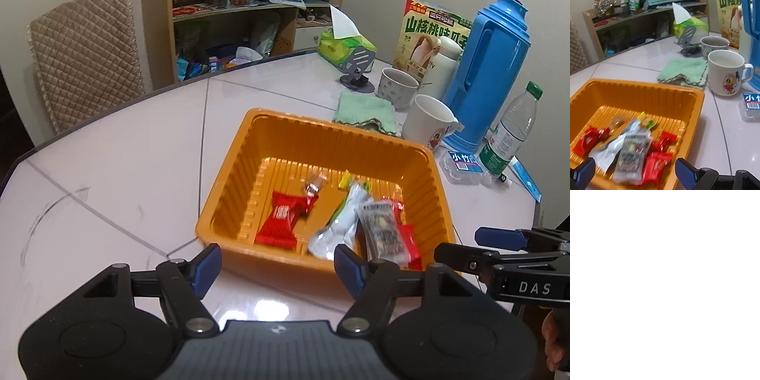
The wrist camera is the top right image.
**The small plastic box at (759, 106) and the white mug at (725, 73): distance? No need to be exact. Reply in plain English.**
The distance is about 0.10 m.

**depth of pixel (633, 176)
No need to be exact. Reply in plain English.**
0.21 m or so.

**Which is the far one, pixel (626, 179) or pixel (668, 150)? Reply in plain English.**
My answer is pixel (668, 150).

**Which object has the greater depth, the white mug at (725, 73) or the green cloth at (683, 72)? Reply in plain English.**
The more distant is the green cloth.

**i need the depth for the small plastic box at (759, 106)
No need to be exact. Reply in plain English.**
0.30 m, roughly.

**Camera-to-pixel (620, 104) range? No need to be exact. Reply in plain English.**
The depth is 0.37 m.

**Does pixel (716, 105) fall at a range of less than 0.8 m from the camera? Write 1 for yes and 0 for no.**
1

